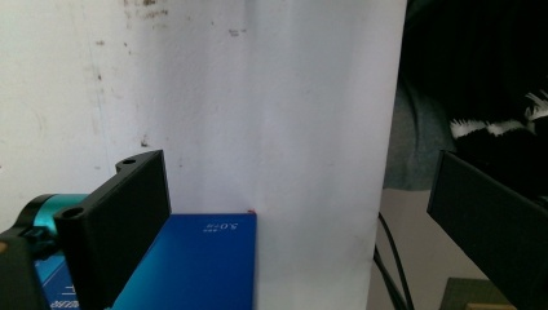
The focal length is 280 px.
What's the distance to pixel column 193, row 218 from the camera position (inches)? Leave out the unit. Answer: 12.0
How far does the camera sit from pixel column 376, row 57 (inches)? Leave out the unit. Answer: 10.9
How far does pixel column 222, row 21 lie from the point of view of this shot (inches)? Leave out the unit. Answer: 10.4
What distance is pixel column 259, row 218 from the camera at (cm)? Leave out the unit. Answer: 32.1
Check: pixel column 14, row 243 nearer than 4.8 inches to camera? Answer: Yes.
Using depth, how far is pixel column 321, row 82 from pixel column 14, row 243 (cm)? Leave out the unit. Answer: 26.1
